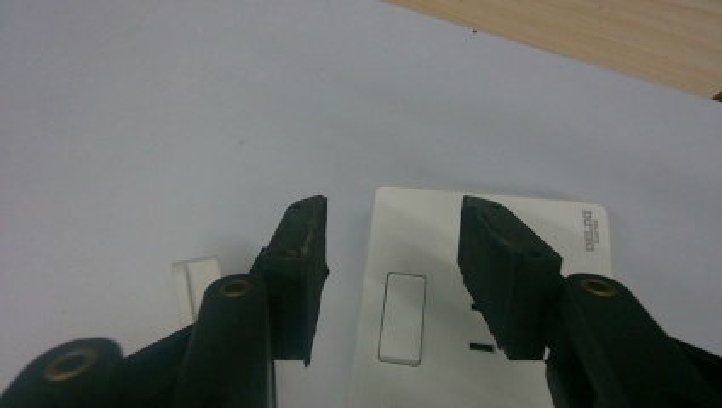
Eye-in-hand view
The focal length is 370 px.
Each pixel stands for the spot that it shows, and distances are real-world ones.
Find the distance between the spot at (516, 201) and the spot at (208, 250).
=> About 13.3cm
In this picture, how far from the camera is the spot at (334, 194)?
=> About 17.1cm
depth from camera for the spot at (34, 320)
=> About 16.8cm
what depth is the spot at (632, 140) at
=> About 16.2cm
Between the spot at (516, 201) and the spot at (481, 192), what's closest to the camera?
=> The spot at (516, 201)
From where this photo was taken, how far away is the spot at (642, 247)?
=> About 14.8cm
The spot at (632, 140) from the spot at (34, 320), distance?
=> About 28.0cm
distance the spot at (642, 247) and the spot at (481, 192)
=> About 6.6cm
